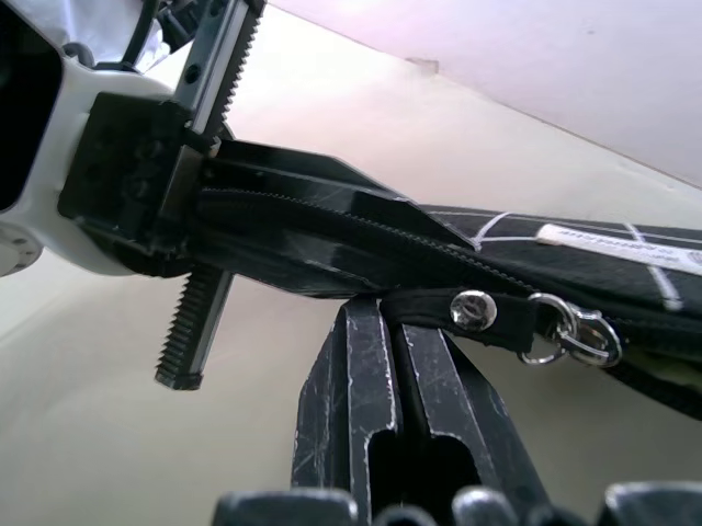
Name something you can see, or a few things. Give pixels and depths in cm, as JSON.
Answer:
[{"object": "black pull strap", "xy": [439, 309], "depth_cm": 7.8}]

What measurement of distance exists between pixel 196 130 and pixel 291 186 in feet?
0.102

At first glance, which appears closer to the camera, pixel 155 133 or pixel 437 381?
pixel 437 381

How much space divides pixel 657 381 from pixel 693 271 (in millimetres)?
23

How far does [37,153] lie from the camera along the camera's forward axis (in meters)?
0.106

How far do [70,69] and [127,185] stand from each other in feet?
0.106

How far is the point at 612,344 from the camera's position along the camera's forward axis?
0.241ft

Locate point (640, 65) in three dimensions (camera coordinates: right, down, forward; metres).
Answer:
(0.157, -0.105, 0.227)

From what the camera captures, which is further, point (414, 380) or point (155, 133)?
point (155, 133)

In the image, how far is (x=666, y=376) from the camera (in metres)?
0.079

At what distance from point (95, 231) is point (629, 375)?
125 millimetres

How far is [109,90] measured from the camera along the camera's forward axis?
0.115 m

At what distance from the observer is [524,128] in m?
0.231

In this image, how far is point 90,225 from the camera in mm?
109

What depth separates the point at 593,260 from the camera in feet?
0.286

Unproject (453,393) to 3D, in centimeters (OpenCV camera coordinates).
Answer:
(1.6, 1.9, 6.3)

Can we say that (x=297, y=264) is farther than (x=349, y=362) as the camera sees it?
Yes

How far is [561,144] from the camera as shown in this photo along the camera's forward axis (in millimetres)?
218
